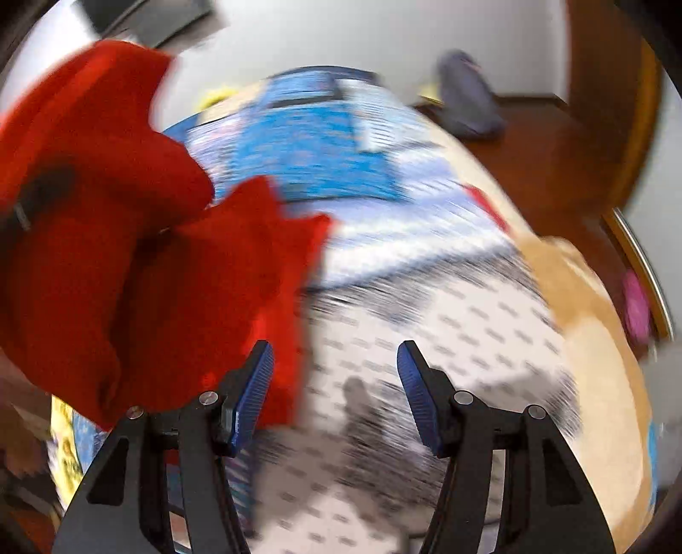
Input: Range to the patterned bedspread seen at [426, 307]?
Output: 0.189 meters.
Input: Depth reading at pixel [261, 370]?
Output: 0.095 meters.
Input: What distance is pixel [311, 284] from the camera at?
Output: 0.225 meters.
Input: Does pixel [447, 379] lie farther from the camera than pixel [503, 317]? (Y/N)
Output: N.
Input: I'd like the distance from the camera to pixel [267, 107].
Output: 0.397 meters.
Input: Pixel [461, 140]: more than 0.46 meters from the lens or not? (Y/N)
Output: Y.
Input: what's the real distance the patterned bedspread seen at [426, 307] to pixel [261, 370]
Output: 0.137 meters.
